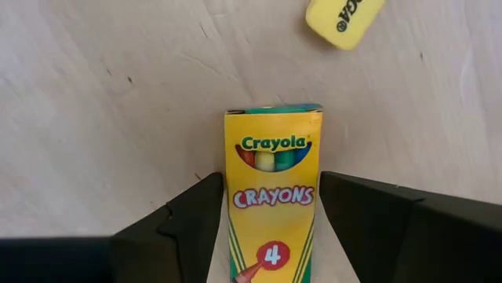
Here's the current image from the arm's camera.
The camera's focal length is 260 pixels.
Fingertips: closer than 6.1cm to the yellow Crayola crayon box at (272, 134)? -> yes
